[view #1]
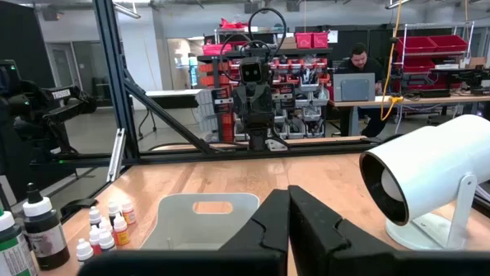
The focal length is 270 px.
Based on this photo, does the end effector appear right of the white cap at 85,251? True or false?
True
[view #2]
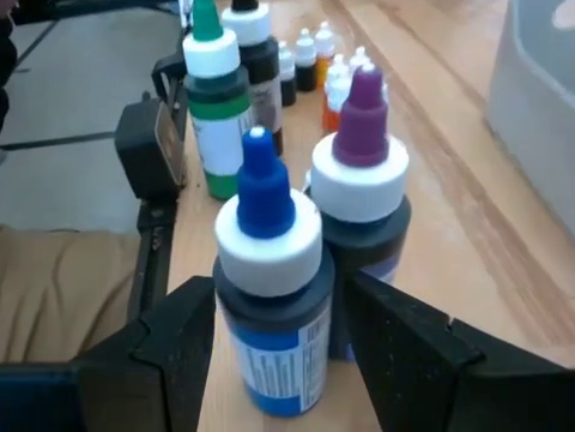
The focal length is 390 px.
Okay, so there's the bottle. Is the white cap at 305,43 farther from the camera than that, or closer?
Farther
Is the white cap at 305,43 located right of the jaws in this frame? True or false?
True
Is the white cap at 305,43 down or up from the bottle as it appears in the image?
Up
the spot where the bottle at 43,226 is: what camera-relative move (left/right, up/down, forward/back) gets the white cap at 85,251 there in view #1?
Left: 2.1 in; up: 1.3 in; forward: 0.0 in
